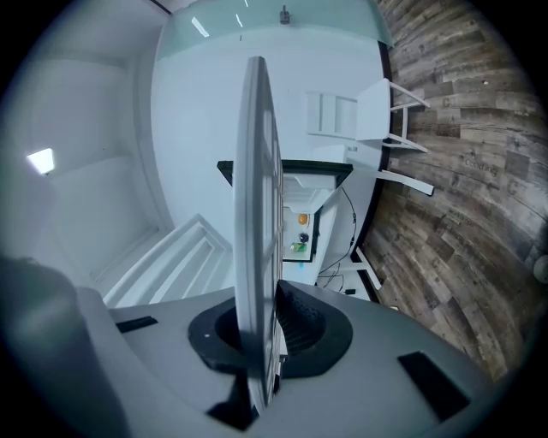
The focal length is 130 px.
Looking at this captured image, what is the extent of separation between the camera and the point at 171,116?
913 mm

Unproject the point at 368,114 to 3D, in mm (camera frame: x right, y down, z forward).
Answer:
(657, -721, 629)

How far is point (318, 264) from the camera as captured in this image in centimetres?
79.1

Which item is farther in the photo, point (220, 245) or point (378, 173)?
point (220, 245)

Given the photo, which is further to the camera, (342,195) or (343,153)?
(342,195)

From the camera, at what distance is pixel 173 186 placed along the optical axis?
1.269m

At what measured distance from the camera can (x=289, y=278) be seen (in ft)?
4.063

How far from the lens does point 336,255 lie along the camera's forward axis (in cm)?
144.5

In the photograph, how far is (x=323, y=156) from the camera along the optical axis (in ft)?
2.422

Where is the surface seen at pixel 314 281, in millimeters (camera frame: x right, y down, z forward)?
(295, 468, 859)

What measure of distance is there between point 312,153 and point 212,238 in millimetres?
1466

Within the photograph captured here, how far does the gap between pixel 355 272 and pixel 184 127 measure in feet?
7.736

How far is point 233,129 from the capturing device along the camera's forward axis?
0.986 metres

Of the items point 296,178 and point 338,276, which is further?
point 338,276

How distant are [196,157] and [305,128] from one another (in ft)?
3.465

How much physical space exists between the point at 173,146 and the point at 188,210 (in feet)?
2.433

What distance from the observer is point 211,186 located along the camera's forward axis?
1231 mm
